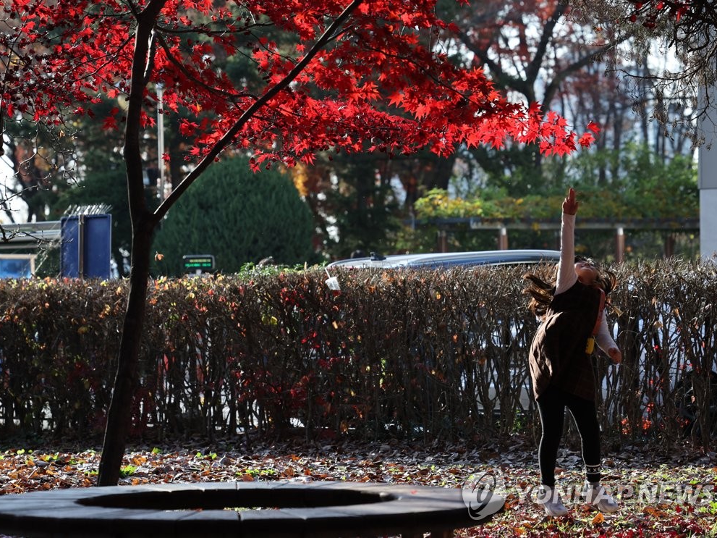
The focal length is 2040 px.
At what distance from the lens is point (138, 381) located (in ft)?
70.3

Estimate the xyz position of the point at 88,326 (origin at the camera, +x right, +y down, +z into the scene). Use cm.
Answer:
(-286, 61, 2161)

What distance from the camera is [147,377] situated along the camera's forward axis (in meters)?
21.3

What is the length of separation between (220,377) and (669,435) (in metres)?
5.11

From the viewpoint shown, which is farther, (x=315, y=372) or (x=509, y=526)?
(x=315, y=372)

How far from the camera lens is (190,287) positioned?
21128 mm

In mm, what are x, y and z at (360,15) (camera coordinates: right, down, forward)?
(15, -1729, 13922)

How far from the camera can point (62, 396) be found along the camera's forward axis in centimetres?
2216

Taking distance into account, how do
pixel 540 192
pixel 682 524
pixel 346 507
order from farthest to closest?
pixel 540 192 > pixel 682 524 > pixel 346 507

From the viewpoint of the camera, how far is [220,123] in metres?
15.9

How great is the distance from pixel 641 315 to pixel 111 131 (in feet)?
194

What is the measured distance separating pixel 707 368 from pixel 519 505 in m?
4.91

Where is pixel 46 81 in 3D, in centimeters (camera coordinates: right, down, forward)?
(-244, -147, 1596)

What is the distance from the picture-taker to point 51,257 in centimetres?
6545

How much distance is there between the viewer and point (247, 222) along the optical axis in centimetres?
6576

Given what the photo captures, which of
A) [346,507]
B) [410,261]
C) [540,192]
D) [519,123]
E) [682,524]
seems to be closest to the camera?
[346,507]

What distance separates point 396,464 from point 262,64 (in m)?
3.80

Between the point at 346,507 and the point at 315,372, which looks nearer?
the point at 346,507

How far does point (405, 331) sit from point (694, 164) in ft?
197

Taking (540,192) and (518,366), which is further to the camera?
(540,192)

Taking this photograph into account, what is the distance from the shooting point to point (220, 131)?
15970 mm

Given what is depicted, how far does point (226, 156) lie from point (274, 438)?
176ft

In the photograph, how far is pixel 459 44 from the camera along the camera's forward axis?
3071 inches
